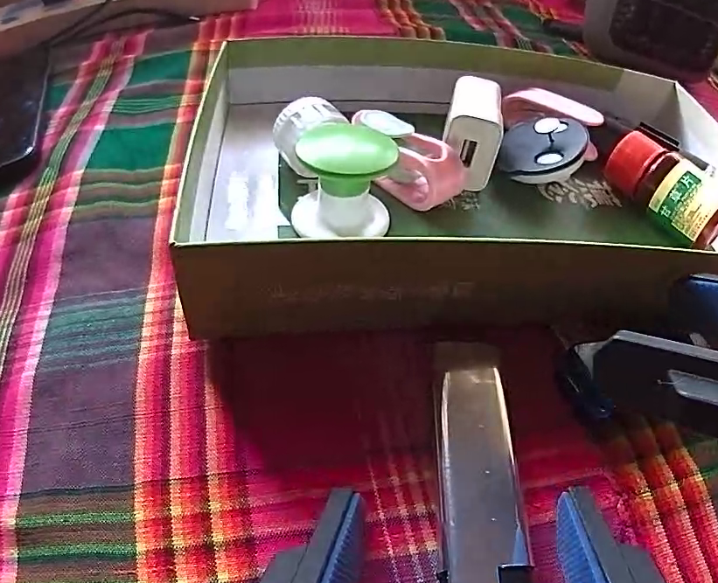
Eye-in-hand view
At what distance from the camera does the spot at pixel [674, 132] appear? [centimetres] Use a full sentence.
The spot at pixel [674, 132] lies at roughly 25.7 centimetres from the camera.
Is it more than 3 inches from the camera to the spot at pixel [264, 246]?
yes
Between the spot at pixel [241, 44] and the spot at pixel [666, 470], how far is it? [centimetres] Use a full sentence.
Measured point to point, the spot at pixel [666, 470] and the spot at pixel [241, 44] are 24.0 centimetres apart.
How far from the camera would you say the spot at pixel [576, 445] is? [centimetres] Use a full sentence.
The spot at pixel [576, 445] has a depth from the camera of 13.9 centimetres.
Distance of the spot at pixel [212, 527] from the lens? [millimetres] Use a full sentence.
In camera coordinates, the spot at pixel [212, 527] has a depth of 119 millimetres.
